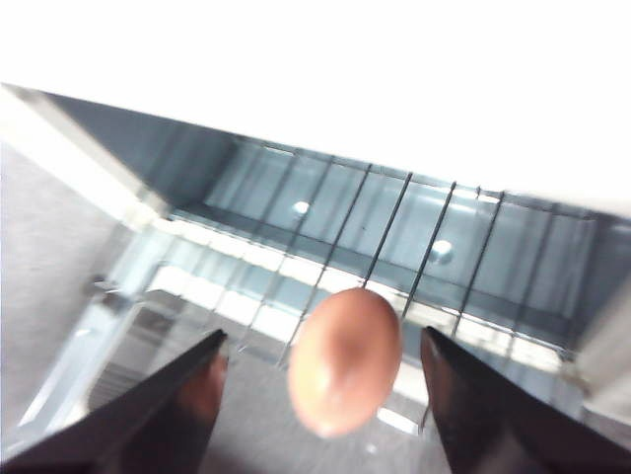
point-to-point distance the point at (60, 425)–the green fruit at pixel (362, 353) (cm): no green fruit in view
the point at (574, 425) depth from viewpoint (cm): 7.5
further back: the point at (326, 98) or the egg: egg
estimated depth of the point at (75, 282) (cm): 36.8
